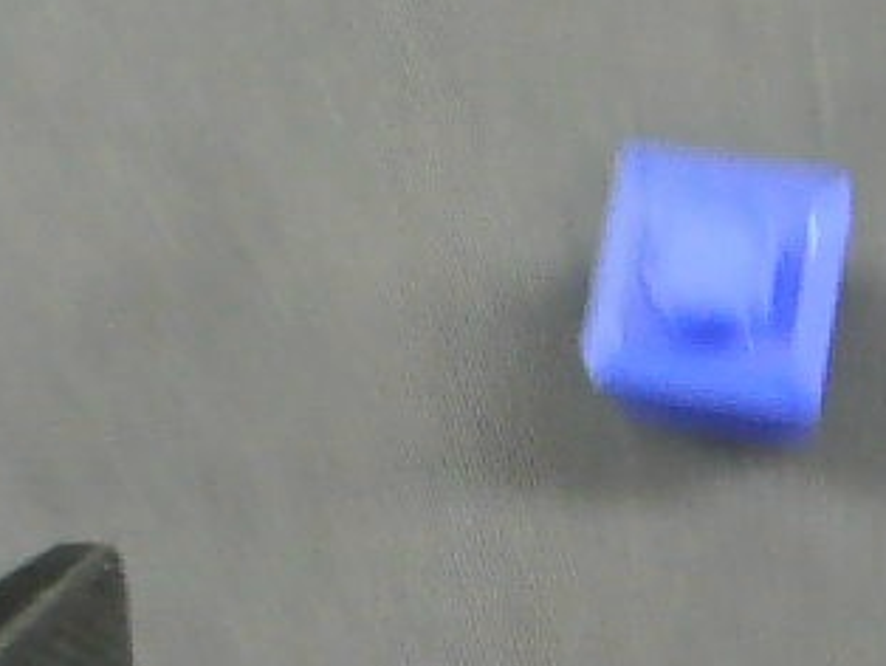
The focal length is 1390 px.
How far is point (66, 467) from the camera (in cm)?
33.9
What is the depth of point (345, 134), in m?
0.348
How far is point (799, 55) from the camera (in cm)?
33.8
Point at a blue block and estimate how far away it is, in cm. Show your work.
Pixel: (723, 249)
Endpoints: (595, 273), (835, 310)
Apparent size = √((835 − 595)² + (310 − 273)²) = 243 px
Real size ≈ 4.5 cm
Depth = focal length × real size / apparent size = 1390 × 4.5 / 243 = 25.7 cm
